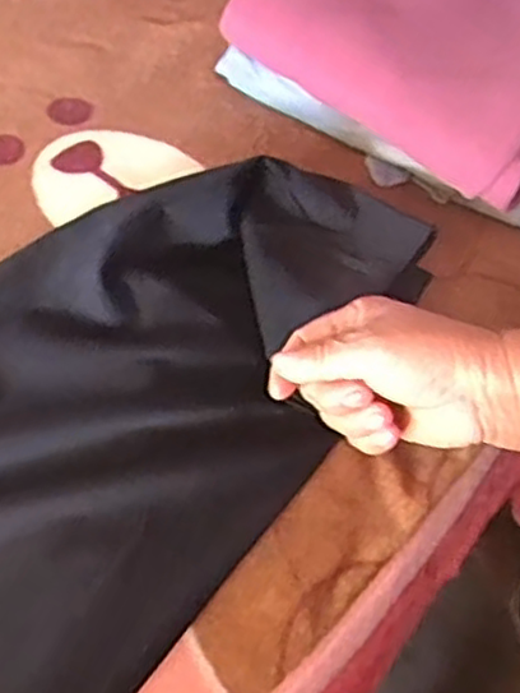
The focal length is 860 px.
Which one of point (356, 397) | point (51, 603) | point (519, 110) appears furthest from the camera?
point (519, 110)

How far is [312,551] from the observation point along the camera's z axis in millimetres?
465

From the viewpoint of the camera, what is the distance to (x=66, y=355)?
0.49 m

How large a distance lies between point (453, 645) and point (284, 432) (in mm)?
440

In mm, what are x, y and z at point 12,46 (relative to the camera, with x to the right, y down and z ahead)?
(-194, -234, 654)

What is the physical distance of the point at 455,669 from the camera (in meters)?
0.82

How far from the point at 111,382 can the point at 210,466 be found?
0.07m

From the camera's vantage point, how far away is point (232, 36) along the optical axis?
1.914 feet

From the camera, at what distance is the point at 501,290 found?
21.42 inches

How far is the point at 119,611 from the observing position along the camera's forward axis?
41.6 centimetres

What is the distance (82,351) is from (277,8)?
258mm

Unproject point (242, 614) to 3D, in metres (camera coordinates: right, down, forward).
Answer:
(-0.009, 0.134, 0.447)

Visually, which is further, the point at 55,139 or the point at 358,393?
the point at 55,139

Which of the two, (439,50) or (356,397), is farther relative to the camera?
(439,50)

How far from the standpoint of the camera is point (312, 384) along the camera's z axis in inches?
18.32

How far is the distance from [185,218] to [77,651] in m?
0.25

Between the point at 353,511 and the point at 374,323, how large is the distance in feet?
0.34

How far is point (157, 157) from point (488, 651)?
62.0cm

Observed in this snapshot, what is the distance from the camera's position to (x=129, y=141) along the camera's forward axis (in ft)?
1.97

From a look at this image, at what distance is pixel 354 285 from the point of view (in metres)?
0.51

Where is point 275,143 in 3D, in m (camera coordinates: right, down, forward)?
(0.011, -0.144, 0.598)

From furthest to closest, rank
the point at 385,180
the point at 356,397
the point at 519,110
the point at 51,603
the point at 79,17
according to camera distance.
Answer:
the point at 79,17
the point at 385,180
the point at 519,110
the point at 356,397
the point at 51,603

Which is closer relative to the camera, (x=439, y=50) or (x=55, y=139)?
(x=439, y=50)
